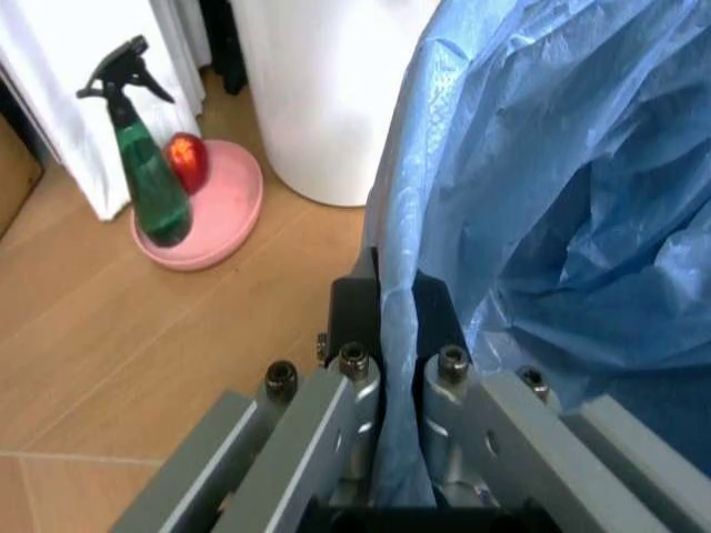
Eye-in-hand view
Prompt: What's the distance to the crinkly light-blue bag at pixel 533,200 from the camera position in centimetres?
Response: 19.8 cm.

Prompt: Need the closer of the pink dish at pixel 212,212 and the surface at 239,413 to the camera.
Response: The surface at 239,413.

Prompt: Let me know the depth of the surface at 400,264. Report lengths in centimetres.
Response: 10.2 cm.

